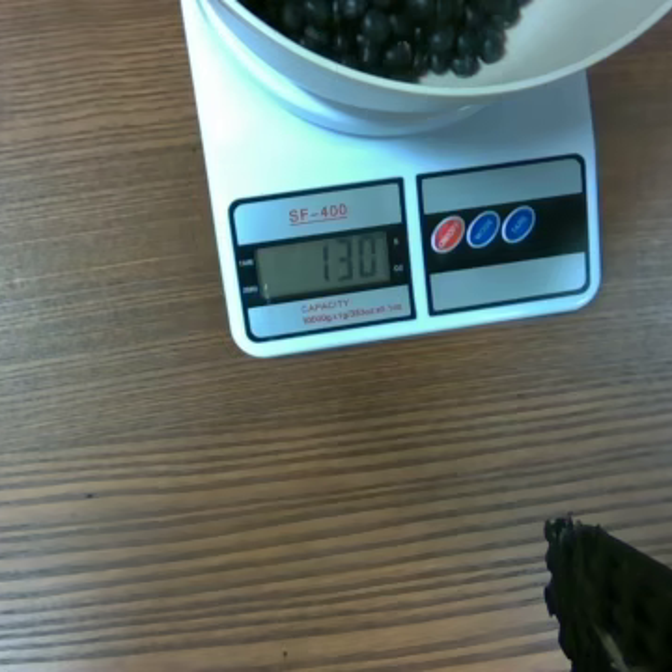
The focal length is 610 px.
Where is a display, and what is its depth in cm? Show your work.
Pixel: (312, 267)
Edge pixels: (258, 275), (387, 256)
Apparent size = sqrt((387 - 258)^2 + (275 - 256)^2) = 130 px
Physical size: about 5.1 cm
Distance from the camera = focal length * physical size / apparent size = 610 * 5.1 / 130 = 23.9 cm
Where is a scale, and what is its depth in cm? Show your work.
Pixel: (396, 236)
Edge pixels: (209, 181), (590, 125)
Apparent size = sqrt((590 - 209)^2 + (181 - 125)^2) = 385 px
Physical size: about 15.0 cm
Distance from the camera = focal length * physical size / apparent size = 610 * 15.0 / 385 = 23.8 cm
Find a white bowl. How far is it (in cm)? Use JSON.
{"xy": [570, 30], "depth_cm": 19.0}
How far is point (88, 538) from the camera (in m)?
0.257
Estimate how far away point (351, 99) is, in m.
0.169
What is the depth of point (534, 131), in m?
0.234
